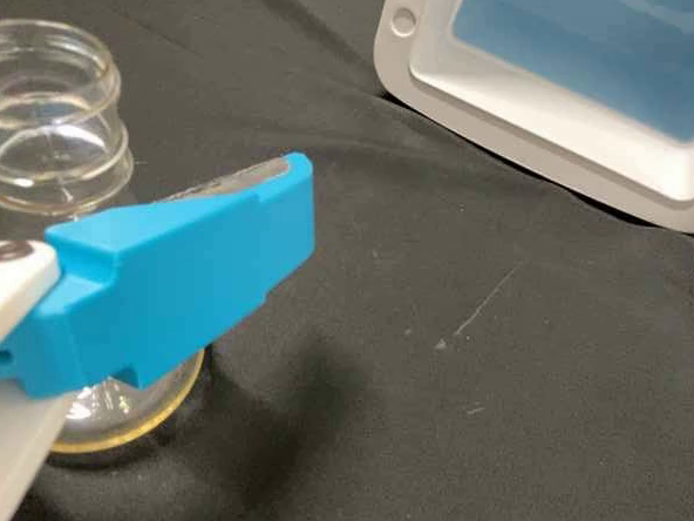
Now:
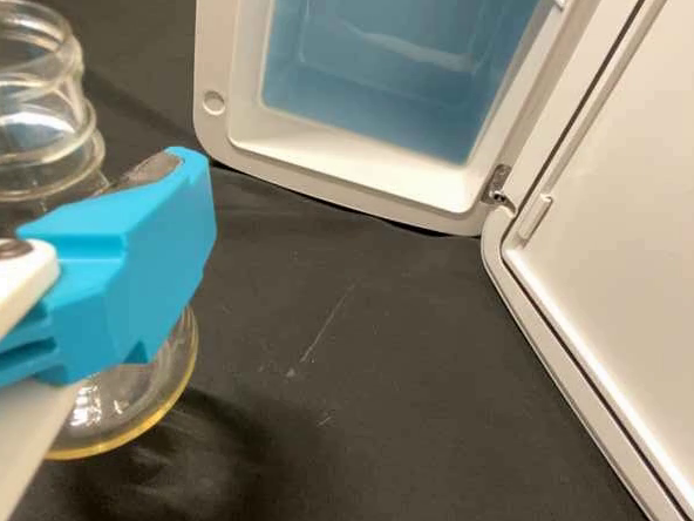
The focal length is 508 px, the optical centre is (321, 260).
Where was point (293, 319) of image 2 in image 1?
[451, 285]
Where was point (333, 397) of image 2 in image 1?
[487, 386]
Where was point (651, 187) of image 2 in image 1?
out of view
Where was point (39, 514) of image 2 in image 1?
[160, 428]
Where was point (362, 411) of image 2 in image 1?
[521, 412]
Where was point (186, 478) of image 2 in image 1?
[313, 432]
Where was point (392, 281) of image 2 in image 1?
[575, 266]
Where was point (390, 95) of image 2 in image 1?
[603, 47]
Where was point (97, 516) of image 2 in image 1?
[217, 447]
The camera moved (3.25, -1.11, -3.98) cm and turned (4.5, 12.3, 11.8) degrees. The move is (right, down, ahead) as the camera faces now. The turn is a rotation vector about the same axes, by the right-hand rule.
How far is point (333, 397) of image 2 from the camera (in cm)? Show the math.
Match in image 1: (487, 386)
Lens distortion: small
Without the rotation = (487, 386) rotated by (-4.5, -12.3, -11.8) degrees = (400, 397)
Shift in x = 400 - 333 = 67 px
Pixels from centre = 400 - 321 = 79 px
Depth = (focal length × move right - pixels from centre × move ahead) / shift = (508 × 3.25 - 79 × (-3.98)) / 67 = (1651 - (-314.42)) / 67 = 1965.42 / 67 = 29.3 cm
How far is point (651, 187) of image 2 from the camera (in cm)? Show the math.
Match in image 1: out of view, so can't triangulate
Depth ≈ 27.6 cm
